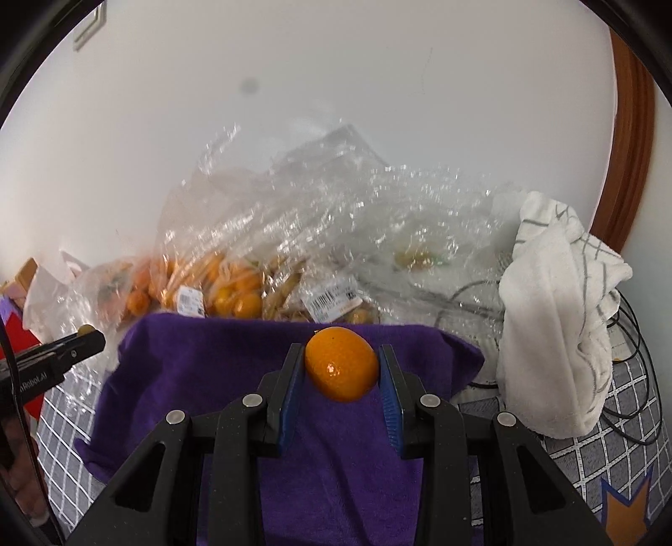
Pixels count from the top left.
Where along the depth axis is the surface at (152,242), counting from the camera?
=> 14.1 inches.
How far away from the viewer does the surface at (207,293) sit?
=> 11.0 inches.
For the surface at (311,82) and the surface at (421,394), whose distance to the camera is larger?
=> The surface at (311,82).
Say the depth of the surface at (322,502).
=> 5.7 inches.
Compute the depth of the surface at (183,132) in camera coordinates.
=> 9.5 inches.
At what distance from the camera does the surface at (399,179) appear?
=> 8.9 inches.
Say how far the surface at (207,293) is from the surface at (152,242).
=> 8.0 inches.
